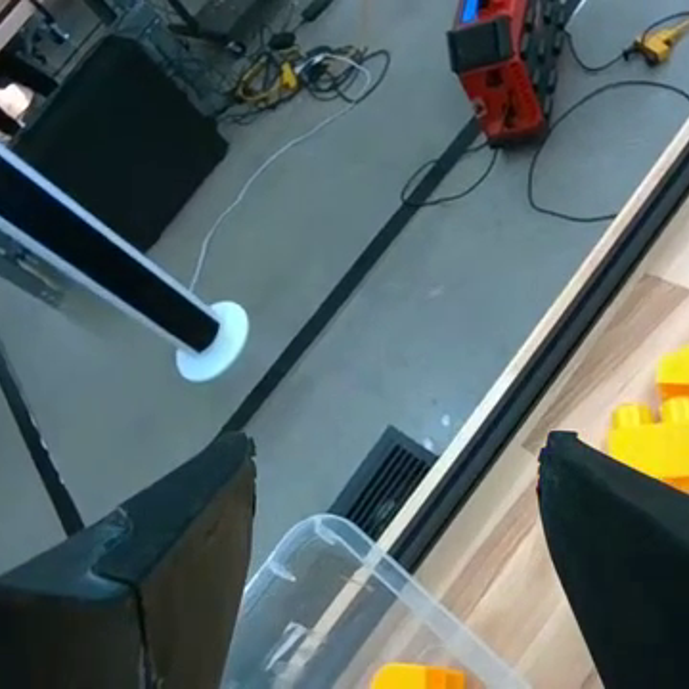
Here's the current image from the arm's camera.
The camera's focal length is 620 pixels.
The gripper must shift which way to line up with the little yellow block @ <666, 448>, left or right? It's right for the little yellow block @ <666, 448>.
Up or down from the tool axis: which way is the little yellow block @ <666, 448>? Move the gripper down.
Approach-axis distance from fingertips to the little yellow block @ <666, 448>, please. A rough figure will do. About 26 cm along the axis.
